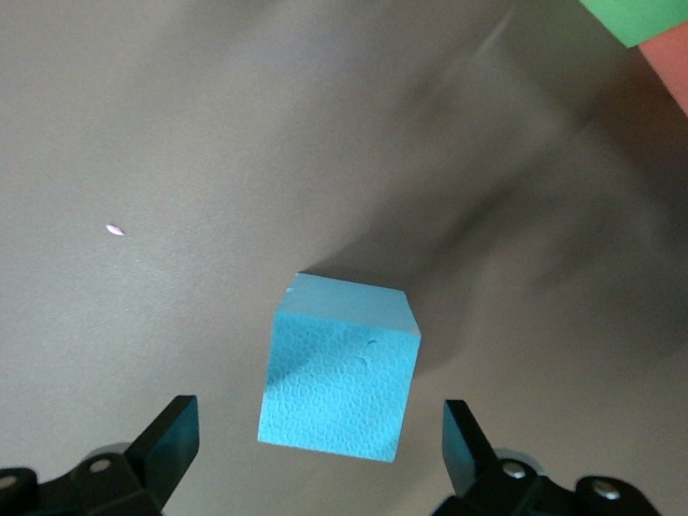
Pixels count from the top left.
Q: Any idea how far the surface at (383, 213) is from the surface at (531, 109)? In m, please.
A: 0.088m
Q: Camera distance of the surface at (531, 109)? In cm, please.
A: 20.1cm
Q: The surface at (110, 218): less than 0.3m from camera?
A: Yes
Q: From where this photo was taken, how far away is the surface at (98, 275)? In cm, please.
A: 22.2cm
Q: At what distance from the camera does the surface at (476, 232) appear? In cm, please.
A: 21.4cm
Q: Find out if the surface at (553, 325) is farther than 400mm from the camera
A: No
